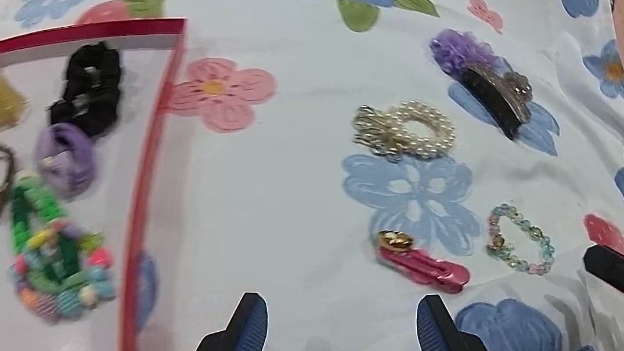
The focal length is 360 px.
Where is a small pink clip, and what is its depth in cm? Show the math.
Pixel: (395, 247)
Edges: (377, 238), (462, 287)
Apparent size = sqrt((462 - 377)**2 + (287 - 238)**2) = 98 px
Real size ~ 6.0 cm
Depth = focal length * real size / apparent size = 360 * 6.0 / 98 = 22.0 cm
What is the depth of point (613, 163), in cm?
43.7
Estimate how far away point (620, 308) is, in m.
0.258
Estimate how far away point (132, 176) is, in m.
0.188
